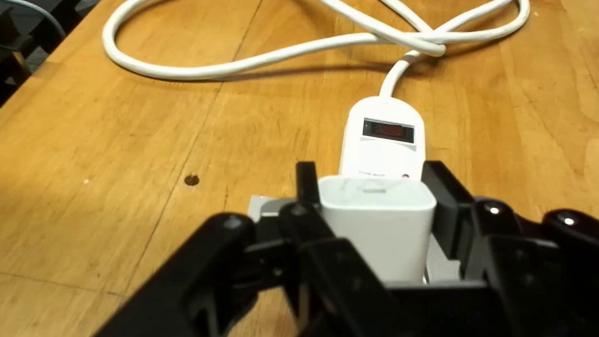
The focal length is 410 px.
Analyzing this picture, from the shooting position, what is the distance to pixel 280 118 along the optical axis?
310 millimetres

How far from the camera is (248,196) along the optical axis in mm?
264

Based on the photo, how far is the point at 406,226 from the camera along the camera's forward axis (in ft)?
0.488

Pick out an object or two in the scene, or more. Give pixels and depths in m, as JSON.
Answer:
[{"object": "adapter", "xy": [382, 223], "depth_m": 0.148}]

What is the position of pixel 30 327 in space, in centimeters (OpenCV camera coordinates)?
(-13.4, 7.9, 20.8)

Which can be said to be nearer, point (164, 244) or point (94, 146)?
point (164, 244)

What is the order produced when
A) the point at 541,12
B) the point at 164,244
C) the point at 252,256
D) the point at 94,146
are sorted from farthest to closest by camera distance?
the point at 541,12
the point at 94,146
the point at 164,244
the point at 252,256

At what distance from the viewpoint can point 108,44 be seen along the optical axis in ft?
1.124

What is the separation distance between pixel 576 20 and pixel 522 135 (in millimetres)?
201

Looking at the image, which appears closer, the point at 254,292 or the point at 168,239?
the point at 254,292

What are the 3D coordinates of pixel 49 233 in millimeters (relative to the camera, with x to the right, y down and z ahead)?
(-144, 38, 241)

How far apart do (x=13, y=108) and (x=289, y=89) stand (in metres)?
0.202

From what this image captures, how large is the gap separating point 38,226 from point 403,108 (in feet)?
0.777

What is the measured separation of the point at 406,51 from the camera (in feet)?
1.207

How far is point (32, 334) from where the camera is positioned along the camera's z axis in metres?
0.206

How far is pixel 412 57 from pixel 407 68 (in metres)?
0.016

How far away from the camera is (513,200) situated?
10.67 inches

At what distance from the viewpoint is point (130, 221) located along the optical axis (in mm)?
248
